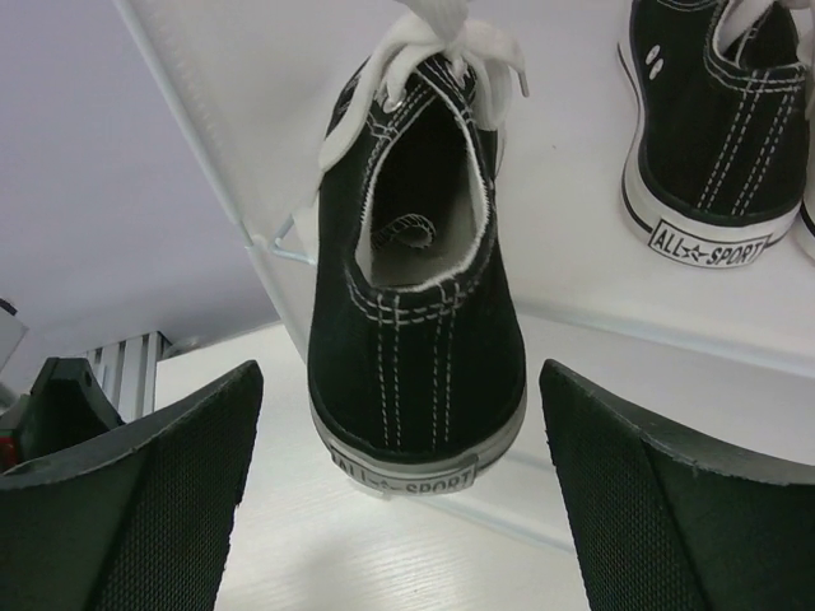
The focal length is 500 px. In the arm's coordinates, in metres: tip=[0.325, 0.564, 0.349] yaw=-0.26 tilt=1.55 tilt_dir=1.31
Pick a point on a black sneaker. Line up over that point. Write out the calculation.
Black sneaker: at (414, 318)
Spot straight below the gripper: (398, 376)
Offset right in the picture ≈ 0.010 m
Offset up in the picture ≈ -0.021 m (as if seen from straight overhead; perspective puts the point's pixel above the landing spot)
Picture right, in the arm's axes = (cos(yaw), sin(yaw)) = (cos(-0.26), sin(-0.26)) = (0.966, -0.257)
Picture up, in the arm's axes = (-sin(yaw), cos(yaw)) = (0.257, 0.966)
Move = offset right × picture right + offset up × picture up = 0.010 × (0.966, -0.257) + (-0.021) × (0.257, 0.966) = (0.004, -0.023) m
Target = tip + move = (0.325, 0.564) + (0.004, -0.023) = (0.329, 0.541) m
Distance to move = √(0.004² + (-0.023)²) = 0.023 m
Lined up before moving (within 0.02 m)? 0.023 ≥ 0.02, so no
